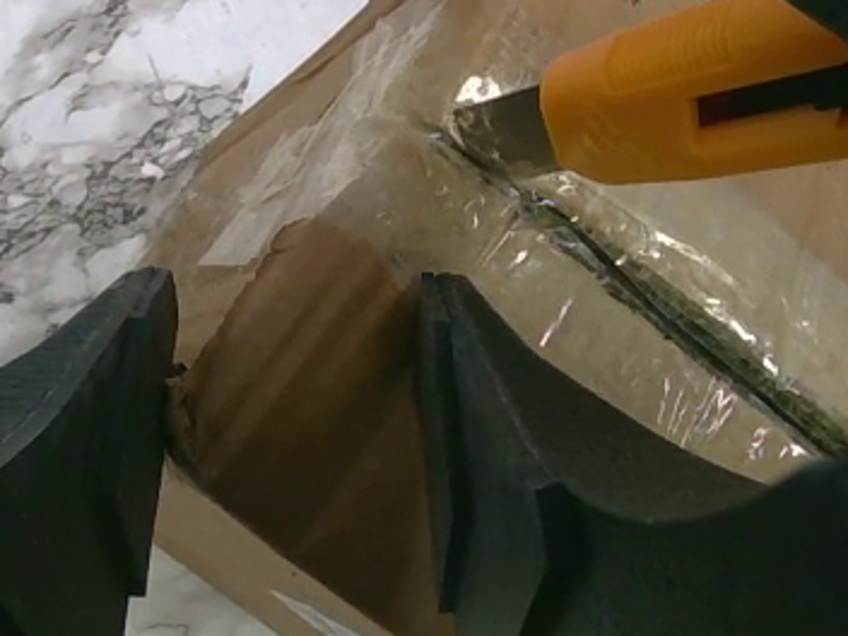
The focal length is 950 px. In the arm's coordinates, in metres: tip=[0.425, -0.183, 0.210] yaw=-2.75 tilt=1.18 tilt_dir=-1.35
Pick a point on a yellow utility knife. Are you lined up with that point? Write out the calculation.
Yellow utility knife: at (690, 80)
Going straight down, the gripper lands at: (292, 297)
Offset right in the picture: about 0.032 m
Offset up in the picture: about 0.022 m
Picture right, in the arm's axes = (cos(yaw), sin(yaw)) = (cos(-2.75), sin(-2.75)) = (-0.924, -0.382)
Picture up, in the arm's axes = (-sin(yaw), cos(yaw)) = (0.382, -0.924)
Move = offset right * picture right + offset up * picture up = 0.032 * (-0.924, -0.382) + 0.022 * (0.382, -0.924) = (-0.021, -0.033) m
New position = tip + move = (0.425, -0.183) + (-0.021, -0.033) = (0.404, -0.216) m
Distance to move = sqrt((-0.021)^2 + (-0.033)^2) = 0.039 m
Lined up (within 0.02 m)? 0.039 >= 0.02, so no
